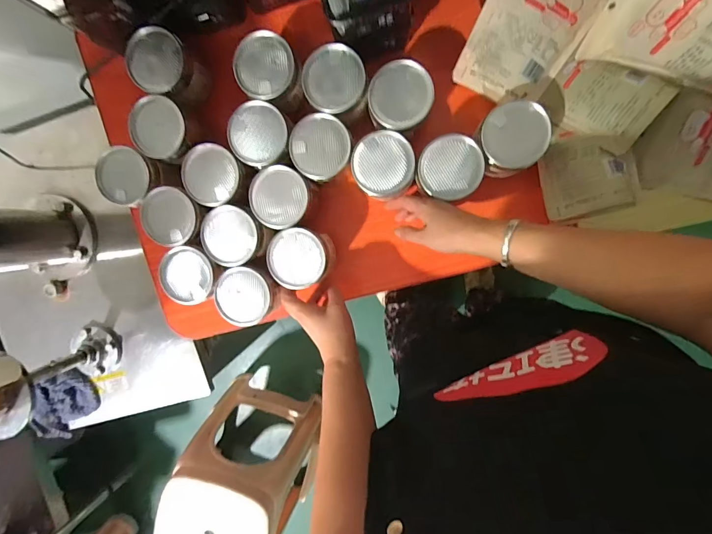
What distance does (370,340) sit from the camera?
1348mm

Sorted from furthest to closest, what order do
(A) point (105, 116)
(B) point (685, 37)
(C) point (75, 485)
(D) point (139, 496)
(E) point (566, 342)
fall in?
(D) point (139, 496), (C) point (75, 485), (A) point (105, 116), (B) point (685, 37), (E) point (566, 342)

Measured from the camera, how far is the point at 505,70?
0.470 m

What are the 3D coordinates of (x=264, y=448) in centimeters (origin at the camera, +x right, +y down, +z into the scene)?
(-35.3, 70.2, 145.5)

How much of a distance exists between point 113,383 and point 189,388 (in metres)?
0.172

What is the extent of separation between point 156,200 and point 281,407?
3.149 ft

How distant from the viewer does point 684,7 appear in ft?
1.258

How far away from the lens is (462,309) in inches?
49.29

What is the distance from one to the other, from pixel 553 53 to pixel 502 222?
0.244m

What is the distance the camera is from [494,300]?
112.6cm

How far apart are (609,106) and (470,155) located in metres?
0.178

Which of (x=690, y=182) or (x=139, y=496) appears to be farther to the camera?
(x=139, y=496)

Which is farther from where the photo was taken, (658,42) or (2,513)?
(2,513)

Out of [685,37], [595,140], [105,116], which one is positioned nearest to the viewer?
[685,37]

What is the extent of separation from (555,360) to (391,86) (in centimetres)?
36.4

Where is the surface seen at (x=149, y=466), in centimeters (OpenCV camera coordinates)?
(-88.8, 85.5, 161.0)

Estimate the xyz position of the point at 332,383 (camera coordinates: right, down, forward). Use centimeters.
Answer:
(-2.9, 14.2, 45.6)

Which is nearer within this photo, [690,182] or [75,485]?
[690,182]

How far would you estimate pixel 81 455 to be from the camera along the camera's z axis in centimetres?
131.0

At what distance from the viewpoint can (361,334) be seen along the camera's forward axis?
1.352 meters

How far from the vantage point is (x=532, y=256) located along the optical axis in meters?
0.380

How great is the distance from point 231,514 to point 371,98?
1059 mm

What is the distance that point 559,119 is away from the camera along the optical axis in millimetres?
502
